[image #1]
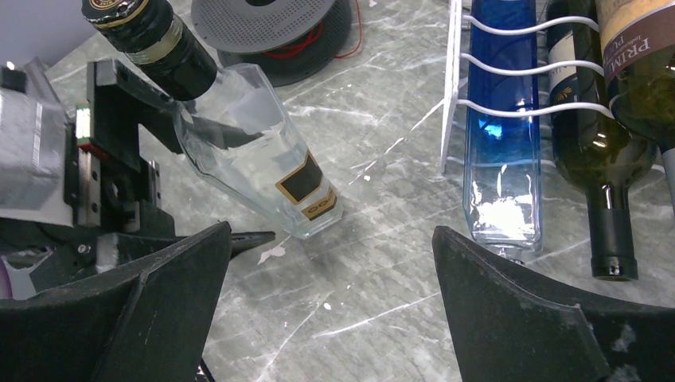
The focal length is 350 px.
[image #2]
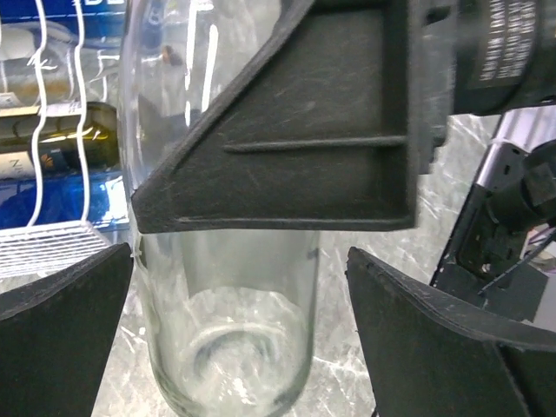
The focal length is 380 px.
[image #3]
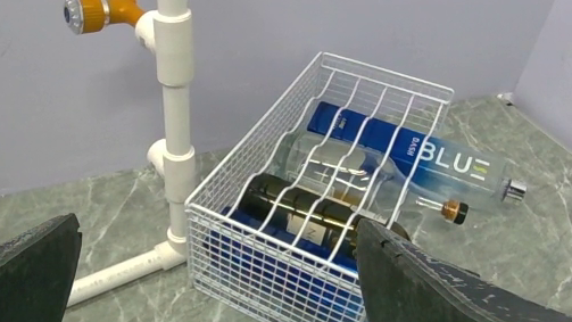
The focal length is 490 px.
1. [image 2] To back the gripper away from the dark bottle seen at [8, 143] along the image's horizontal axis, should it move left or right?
right
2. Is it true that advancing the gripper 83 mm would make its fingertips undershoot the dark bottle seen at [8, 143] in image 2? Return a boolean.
true
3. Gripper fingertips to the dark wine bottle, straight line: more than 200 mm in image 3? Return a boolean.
true
